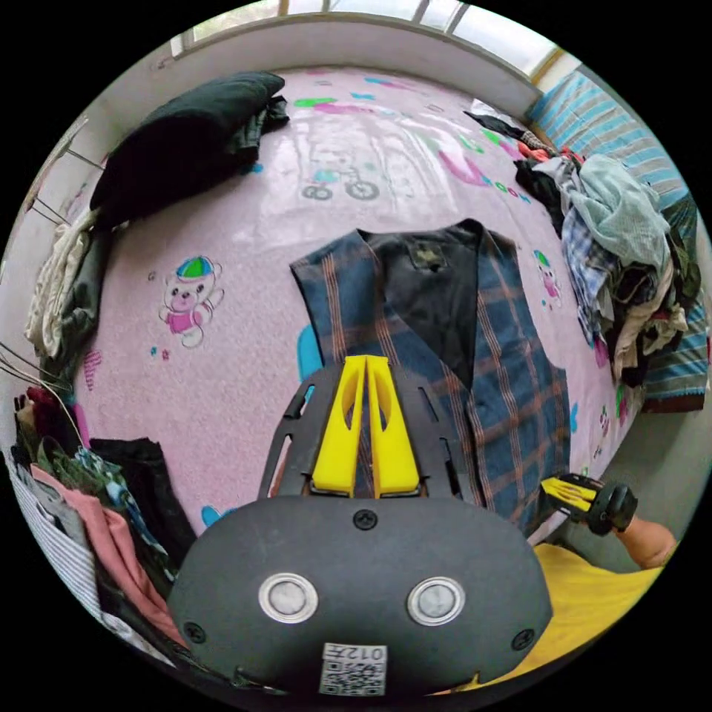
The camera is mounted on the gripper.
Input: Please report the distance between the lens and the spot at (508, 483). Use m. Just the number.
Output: 0.246
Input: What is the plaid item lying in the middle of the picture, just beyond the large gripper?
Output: A sleeveless vest (waistcoat).
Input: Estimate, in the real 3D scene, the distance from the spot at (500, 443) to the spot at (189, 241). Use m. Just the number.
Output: 0.578
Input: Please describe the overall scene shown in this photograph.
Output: A fisheye view shows a pink surface printed with cartoon designs, with windows along the far side. A garment is laid out near the centre, while piles of clothing and fabric are gathered along the left and right sides. A black gripper with coloured jaws occupies the foreground, and a second, similar gripper is visible at the lower right.
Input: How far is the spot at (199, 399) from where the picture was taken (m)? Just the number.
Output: 0.223
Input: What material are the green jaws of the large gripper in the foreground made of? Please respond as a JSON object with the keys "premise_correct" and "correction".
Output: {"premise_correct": false, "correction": "The jaws of the large gripper are yellow, not green; their material cannot be confirmed from the image."}
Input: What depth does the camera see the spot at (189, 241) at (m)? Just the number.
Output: 0.235
